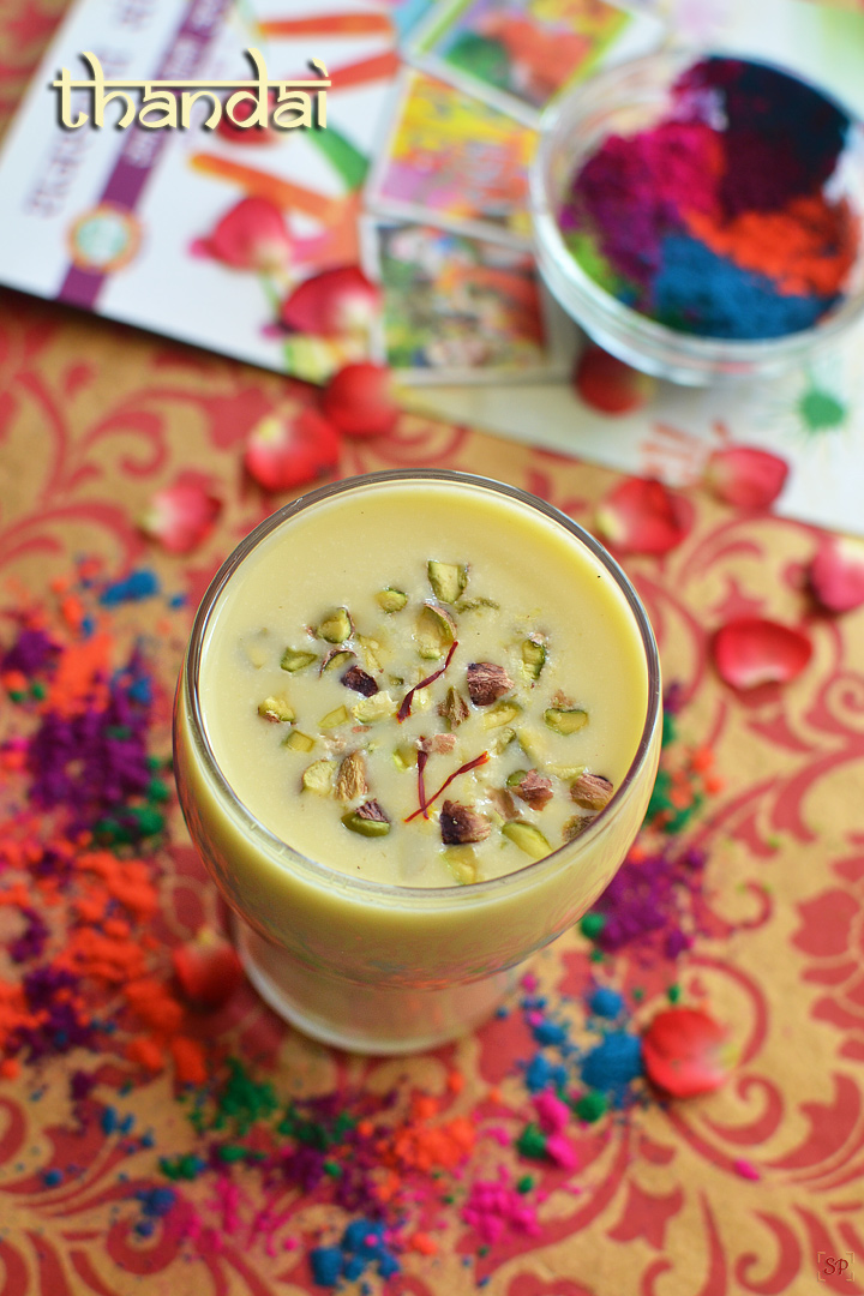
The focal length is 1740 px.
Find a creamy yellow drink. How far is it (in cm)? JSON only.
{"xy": [413, 749], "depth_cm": 27.5}
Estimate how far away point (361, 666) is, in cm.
28.1
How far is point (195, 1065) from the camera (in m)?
0.326
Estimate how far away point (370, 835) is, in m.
0.271
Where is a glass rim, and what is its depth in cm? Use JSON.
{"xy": [335, 873], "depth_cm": 26.4}
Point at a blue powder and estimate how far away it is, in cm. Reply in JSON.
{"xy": [726, 297], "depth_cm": 39.0}
